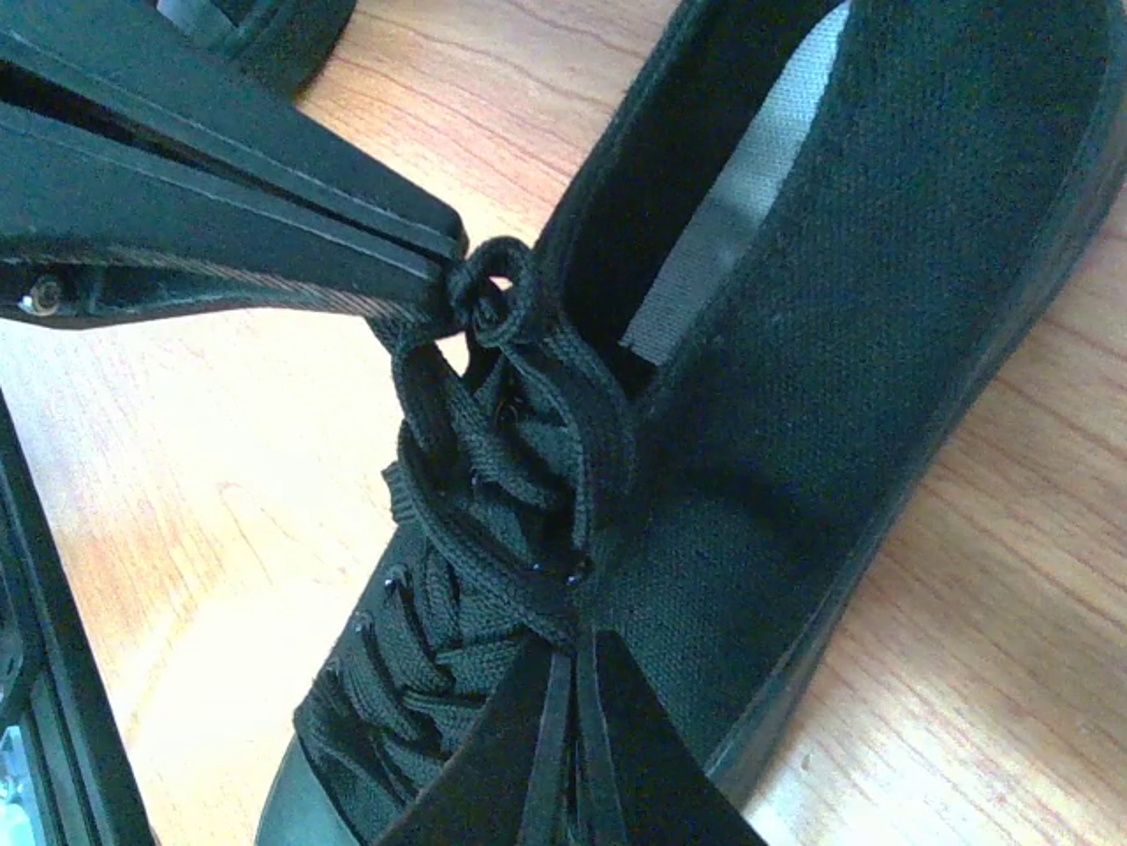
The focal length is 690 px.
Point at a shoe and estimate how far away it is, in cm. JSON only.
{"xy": [832, 203], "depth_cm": 8.9}
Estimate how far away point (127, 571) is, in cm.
31.3
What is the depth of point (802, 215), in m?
0.091
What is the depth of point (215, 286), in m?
0.102
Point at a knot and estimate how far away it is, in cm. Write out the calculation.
Pixel: (502, 318)
Edge pixels: (479, 245), (512, 342)
Size in the image = √((512 - 479)² + (342 - 245)²) = 102 px
Physical size ≈ 1.3 cm
Distance = focal length × physical size / size in the image = 690 × 1.3 / 102 = 8.8 cm
